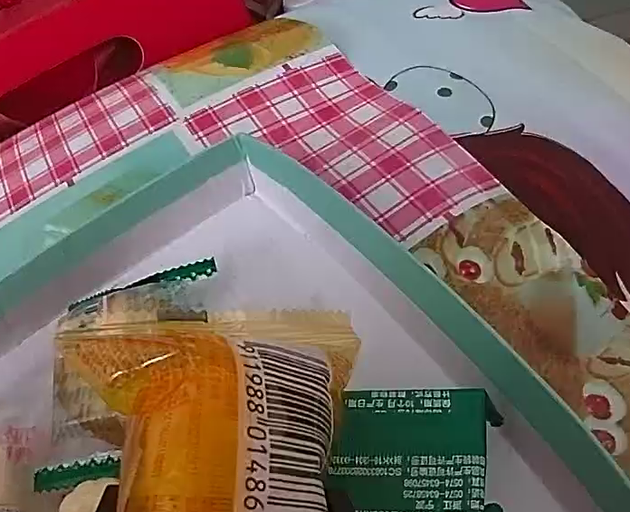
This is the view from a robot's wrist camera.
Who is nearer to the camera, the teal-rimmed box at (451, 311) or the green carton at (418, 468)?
The green carton, by the look of it.
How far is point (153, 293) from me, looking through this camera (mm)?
About 184 millimetres from the camera.
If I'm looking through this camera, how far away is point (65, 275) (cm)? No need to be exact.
The camera is 21 centimetres from point (65, 275).
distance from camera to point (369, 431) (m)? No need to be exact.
0.14 metres.
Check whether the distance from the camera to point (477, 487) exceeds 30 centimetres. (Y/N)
N
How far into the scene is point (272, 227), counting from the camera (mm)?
Around 224 millimetres.
